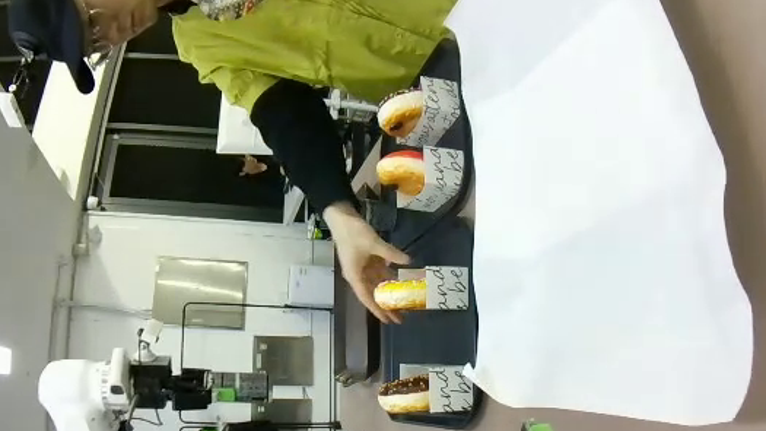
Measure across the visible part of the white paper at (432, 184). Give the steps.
True size: about 9.3 cm
Endpoints: (417, 209), (454, 149)
Size in the image = sqrt((454 - 417)^2 + (209 - 149)^2) = 70 px
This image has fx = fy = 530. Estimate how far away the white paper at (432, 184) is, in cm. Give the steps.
Distance = focal length * true size / size in the image = 530 * 9.3 / 70 = 70.4 cm
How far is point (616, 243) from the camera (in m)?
0.366
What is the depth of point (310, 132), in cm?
78.4
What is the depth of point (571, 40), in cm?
39.2
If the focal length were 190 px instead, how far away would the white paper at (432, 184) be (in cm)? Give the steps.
Distance = focal length * true size / size in the image = 190 * 9.3 / 70 = 25.2 cm
